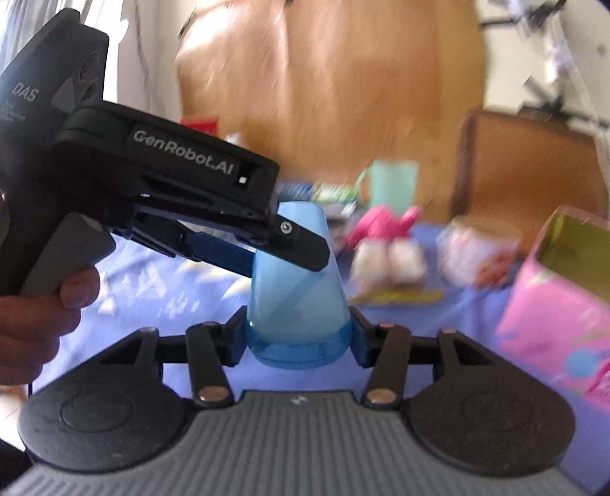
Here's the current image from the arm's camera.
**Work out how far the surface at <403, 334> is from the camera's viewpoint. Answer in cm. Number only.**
8.6

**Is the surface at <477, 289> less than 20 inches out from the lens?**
Yes.

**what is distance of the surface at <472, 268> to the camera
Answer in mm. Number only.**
238

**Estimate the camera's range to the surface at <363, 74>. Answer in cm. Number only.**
46.4

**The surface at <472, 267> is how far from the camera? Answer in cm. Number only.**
23.8

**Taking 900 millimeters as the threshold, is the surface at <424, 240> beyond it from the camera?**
No.

